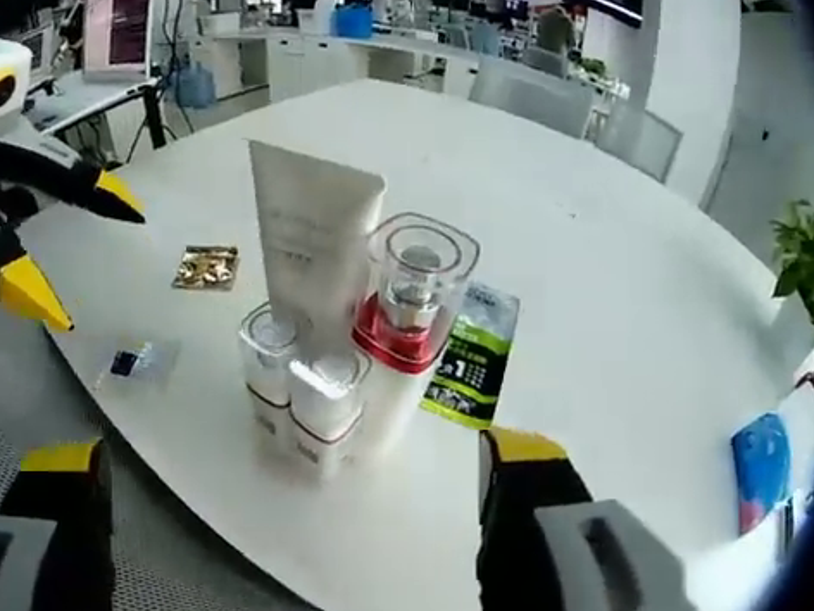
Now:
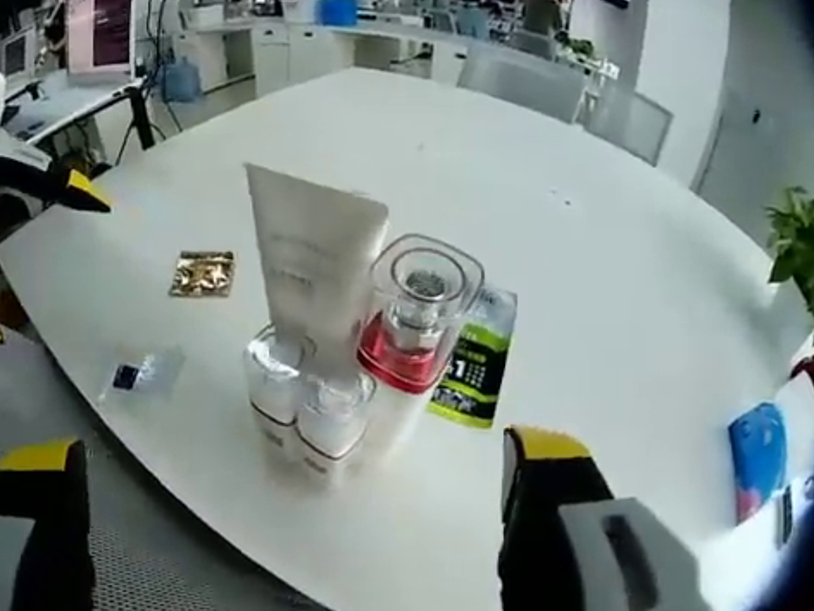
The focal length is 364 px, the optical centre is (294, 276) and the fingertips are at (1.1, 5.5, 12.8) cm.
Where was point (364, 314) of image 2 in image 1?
[361, 293]
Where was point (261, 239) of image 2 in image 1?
[261, 217]
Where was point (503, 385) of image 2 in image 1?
[502, 387]
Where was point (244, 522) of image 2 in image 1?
[235, 514]
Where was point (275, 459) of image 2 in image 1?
[267, 448]
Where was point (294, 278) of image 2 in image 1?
[291, 256]
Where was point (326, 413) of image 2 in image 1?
[320, 390]
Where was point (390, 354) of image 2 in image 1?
[386, 333]
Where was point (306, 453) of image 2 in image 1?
[298, 437]
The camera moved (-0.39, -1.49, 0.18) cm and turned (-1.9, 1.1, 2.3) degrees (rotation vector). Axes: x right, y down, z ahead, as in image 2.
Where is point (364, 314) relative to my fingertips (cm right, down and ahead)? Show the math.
Match in image 1: (361, 293)
Lens distortion: small
Corrected for the turn = (361, 293) rotated by (1.9, -1.1, -2.3) degrees = (354, 278)
Parallax in y = 278 - 314 = -36 px
Pixels from centre = 278 - 276 = 2 px
Depth = (focal length * move down - pixels from centre * move ahead) / parallax = (364 * (-1.49) - 2 * 0.18) / (-36) = (-542.36 - 0.36) / (-36) = -542.72 / (-36) = 15.1 cm
Right of the camera = (x - centre x) * depth / focal length = (364 - 294) * 15.1 / 364 = 2.9 cm
Down from the camera = (y - centre y) * depth / focal length = (314 - 276) * 15.1 / 364 = 1.6 cm
From the fingertips = (right, down, depth) - fingertips = (2.9, 1.6, 15.1) - (1.1, 5.5, 12.8) = (1.8, -3.9, 2.3) cm
Between the fingers? no
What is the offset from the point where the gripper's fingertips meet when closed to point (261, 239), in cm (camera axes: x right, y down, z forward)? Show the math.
Match in image 1: (261, 217)
Lens distortion: small
Corrected for the turn = (261, 217) rotated by (1.9, -1.1, -2.3) degrees = (251, 206)
Parallax in y = 206 - 239 = -33 px
Pixels from centre = 206 - 276 = -70 px
Depth = (focal length * move down - pixels from centre * move ahead) / parallax = (364 * (-1.49) - (-70) * 0.18) / (-33) = (-542.36 - (-12.6)) / (-33) = -529.76 / (-33) = 16.1 cm
Right of the camera = (x - centre x) * depth / focal length = (261 - 294) * 16.1 / 364 = -1.5 cm
Down from the camera = (y - centre y) * depth / focal length = (239 - 276) * 16.1 / 364 = -1.6 cm
From the fingertips = (right, down, depth) - fingertips = (-1.5, -1.6, 16.1) - (1.1, 5.5, 12.8) = (-2.6, -7.1, 3.3) cm
Between the fingers? no
